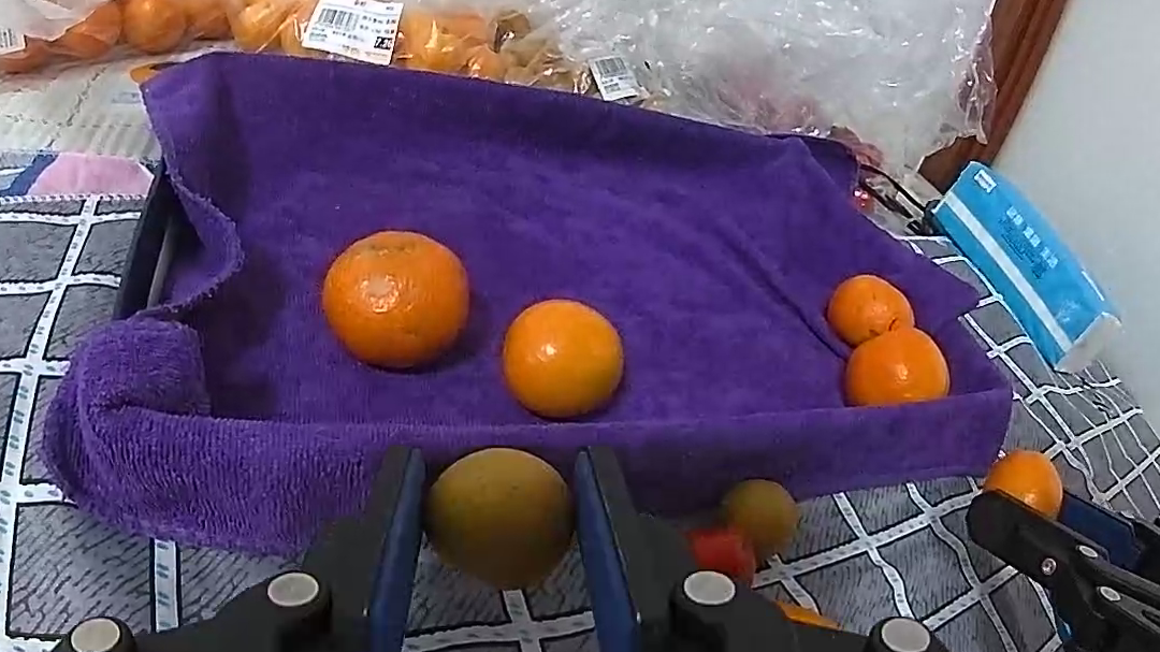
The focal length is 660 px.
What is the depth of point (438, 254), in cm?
19.0
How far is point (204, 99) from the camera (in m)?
0.227
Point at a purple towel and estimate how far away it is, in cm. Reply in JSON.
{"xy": [666, 217], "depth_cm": 31.3}
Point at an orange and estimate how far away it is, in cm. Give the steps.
Location: (397, 294)
Edge pixels: (322, 299), (468, 299)
Apparent size = 468 - 322 = 146 px
Physical size ≈ 4.1 cm
Depth = focal length × physical size / apparent size = 660 × 4.1 / 146 = 18.5 cm
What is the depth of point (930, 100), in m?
0.466
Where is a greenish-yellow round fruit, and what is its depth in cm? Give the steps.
Location: (498, 513)
Edge pixels: (471, 574), (530, 454)
Apparent size = √((530 - 471)² + (574 - 454)²) = 134 px
Physical size ≈ 2.4 cm
Depth = focal length × physical size / apparent size = 660 × 2.4 / 134 = 11.8 cm
